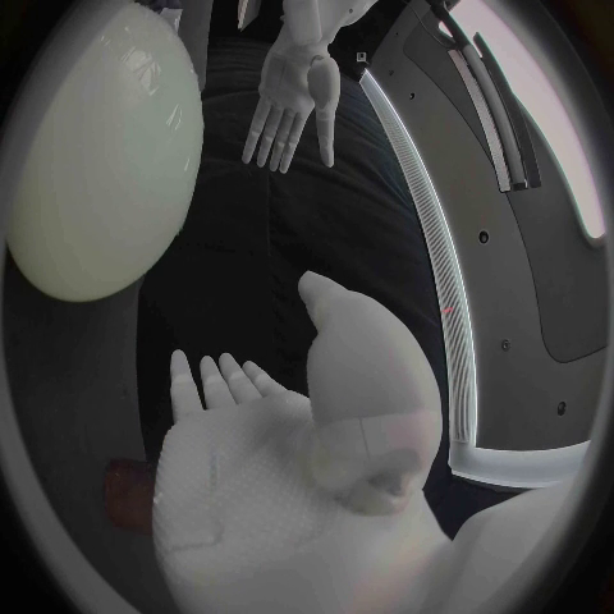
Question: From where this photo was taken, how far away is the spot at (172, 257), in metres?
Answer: 0.514 m

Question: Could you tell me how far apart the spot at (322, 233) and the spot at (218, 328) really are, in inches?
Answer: 23.0 in

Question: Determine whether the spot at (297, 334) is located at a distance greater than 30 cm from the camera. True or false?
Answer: true

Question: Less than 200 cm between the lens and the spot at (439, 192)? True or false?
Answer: true

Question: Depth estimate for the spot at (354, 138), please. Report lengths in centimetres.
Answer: 118.0 cm

